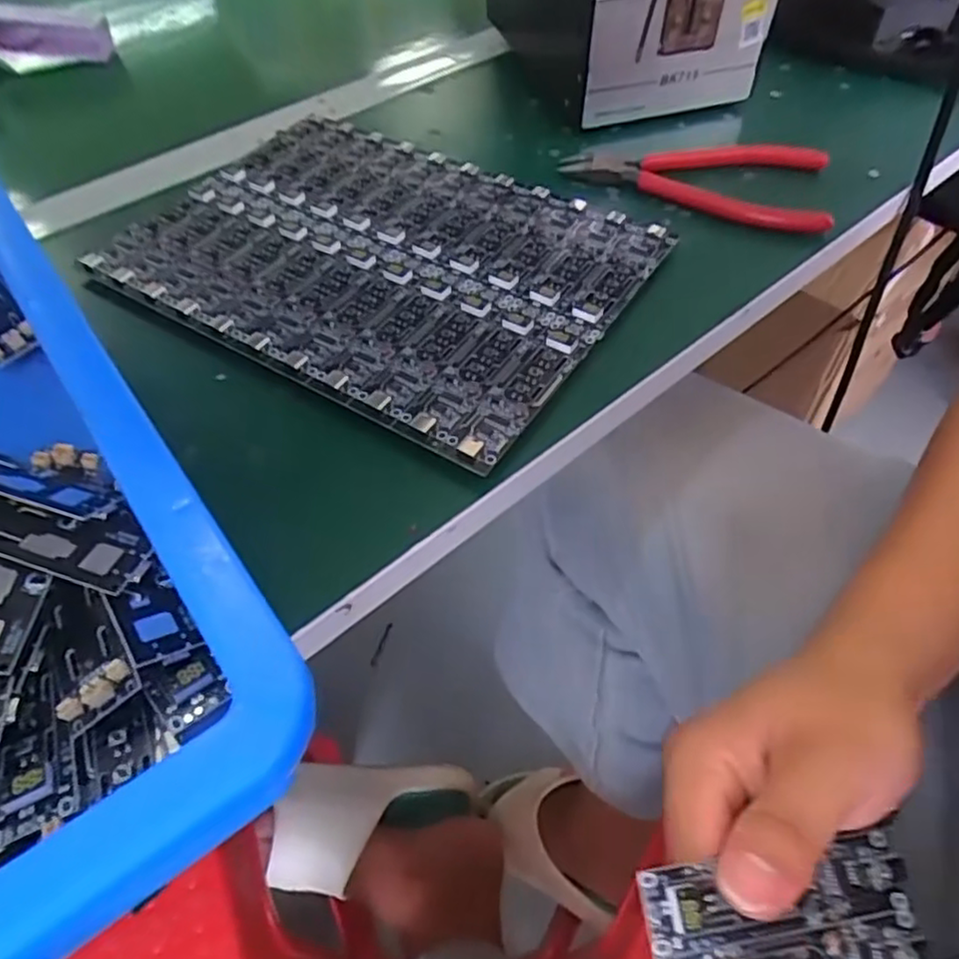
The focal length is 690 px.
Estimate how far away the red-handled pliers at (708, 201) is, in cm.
40.5
